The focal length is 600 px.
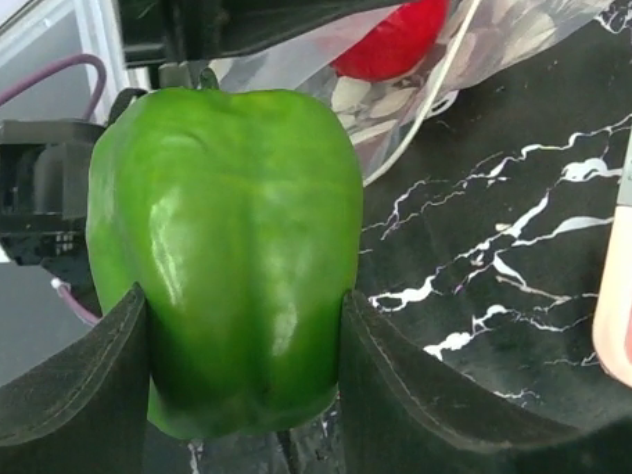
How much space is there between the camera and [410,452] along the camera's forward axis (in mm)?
76

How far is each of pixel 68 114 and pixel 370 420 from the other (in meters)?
0.499

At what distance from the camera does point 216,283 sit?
128 mm

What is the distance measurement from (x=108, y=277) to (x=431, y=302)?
0.763ft

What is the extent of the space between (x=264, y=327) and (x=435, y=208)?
0.785ft

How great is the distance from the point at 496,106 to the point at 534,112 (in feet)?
0.068

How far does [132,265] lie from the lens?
134 mm

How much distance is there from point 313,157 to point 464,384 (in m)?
0.067

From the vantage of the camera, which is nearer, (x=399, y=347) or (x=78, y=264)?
(x=399, y=347)

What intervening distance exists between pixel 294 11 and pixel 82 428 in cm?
14.4

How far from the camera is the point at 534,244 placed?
32.8 centimetres

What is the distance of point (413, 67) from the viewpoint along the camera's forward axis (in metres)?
0.338

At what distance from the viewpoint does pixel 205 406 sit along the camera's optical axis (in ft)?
0.434

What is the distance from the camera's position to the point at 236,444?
1.246 feet

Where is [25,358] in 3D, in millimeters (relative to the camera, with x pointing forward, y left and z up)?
(476, 240, -101)

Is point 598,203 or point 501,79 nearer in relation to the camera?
point 598,203

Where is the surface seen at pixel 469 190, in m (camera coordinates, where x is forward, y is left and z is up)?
(0.348, -0.085, 0.026)

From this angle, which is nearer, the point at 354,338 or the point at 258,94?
the point at 354,338

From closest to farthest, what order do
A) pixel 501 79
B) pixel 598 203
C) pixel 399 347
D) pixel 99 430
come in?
pixel 99 430, pixel 399 347, pixel 598 203, pixel 501 79

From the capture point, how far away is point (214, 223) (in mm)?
129

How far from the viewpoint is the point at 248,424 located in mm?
139

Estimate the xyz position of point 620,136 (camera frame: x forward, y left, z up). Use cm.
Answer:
(32.1, -15.4, 5.2)

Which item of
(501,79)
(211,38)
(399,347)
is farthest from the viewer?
(501,79)
